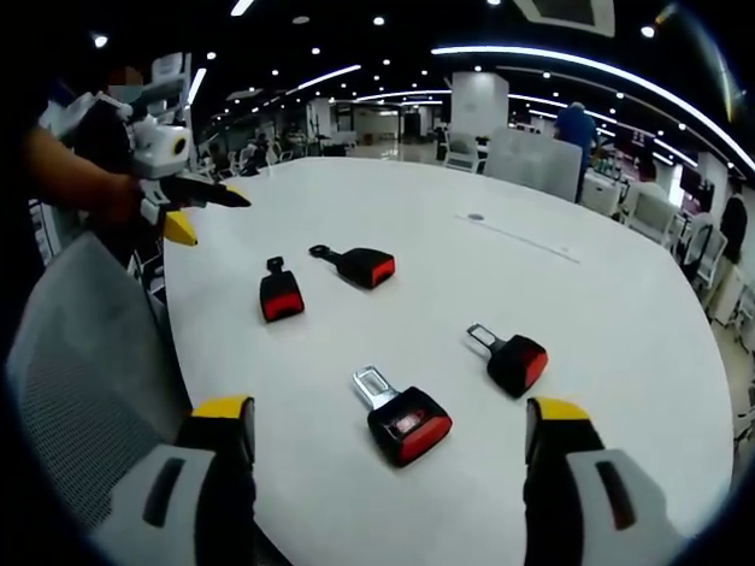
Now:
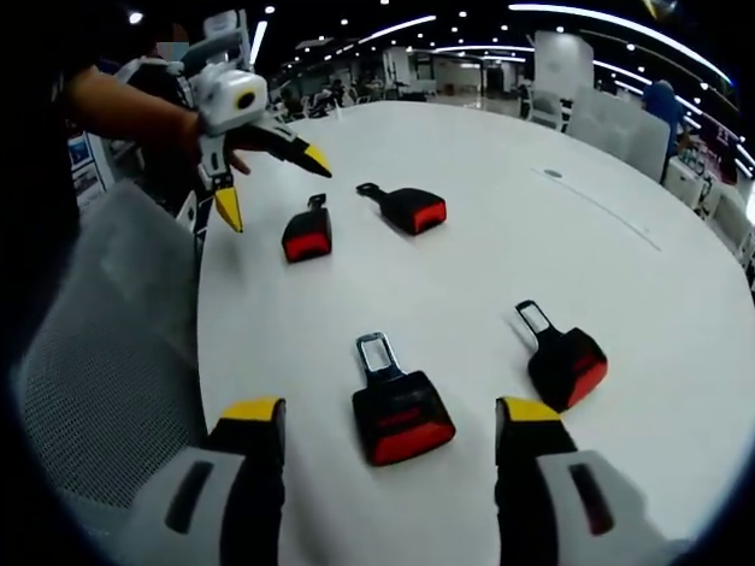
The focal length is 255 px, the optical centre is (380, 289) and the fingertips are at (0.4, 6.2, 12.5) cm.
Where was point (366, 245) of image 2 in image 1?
[332, 300]
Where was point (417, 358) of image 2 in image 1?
[403, 381]
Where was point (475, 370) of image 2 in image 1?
[448, 381]
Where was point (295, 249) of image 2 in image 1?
[272, 310]
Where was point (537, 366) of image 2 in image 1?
[493, 368]
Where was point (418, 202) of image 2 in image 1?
[372, 260]
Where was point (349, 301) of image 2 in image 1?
[332, 348]
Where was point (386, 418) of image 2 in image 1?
[401, 425]
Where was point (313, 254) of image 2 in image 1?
[289, 313]
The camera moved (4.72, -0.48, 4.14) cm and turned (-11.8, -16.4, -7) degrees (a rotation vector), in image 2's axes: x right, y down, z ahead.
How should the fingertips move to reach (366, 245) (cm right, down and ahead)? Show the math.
Same point in image 1: (332, 300)
Lens distortion: small
Without the rotation = (332, 300) rotated by (11.8, 16.4, 7) degrees = (408, 246)
Disparity in x = 408 - 366 = 42 px
Pixels from centre = 408 - 380 = 28 px
Depth = (focal length * move right - pixels from centre * move ahead) / disparity = (255 * 4.72 - 28 * 4.14) / 42 = (1203.6 - 115.92) / 42 = 1087.68 / 42 = 25.9 cm
Right of the camera: about -1.4 cm
Down from the camera: about -4.6 cm
From the fingertips = (right, down, depth) - fingertips = (-1.4, -4.6, 25.9) - (0.4, 6.2, 12.5) = (-1.8, -10.8, 13.4) cm
Is that point where the fingertips would close? no
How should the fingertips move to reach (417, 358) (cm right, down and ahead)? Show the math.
Same point in image 1: (403, 381)
Lens distortion: small
Without the rotation = (403, 381) rotated by (11.8, 16.4, 7) degrees = (469, 335)
Disparity in x = 469 - 417 = 52 px
Pixels from centre = 469 - 380 = 89 px
Depth = (focal length * move right - pixels from centre * move ahead) / disparity = (255 * 4.72 - 89 * 4.14) / 52 = (1203.6 - 368.46) / 52 = 835.14 / 52 = 16.1 cm
Right of the camera = (x - centre x) * depth / focal length = (417 - 380) * 16.1 / 255 = 2.3 cm
Down from the camera = (y - centre y) * depth / focal length = (358 - 289) * 16.1 / 255 = 4.4 cm
From the fingertips = (right, down, depth) - fingertips = (2.3, 4.4, 16.1) - (0.4, 6.2, 12.5) = (1.9, -1.8, 3.6) cm
Is that point where the fingertips would close? no
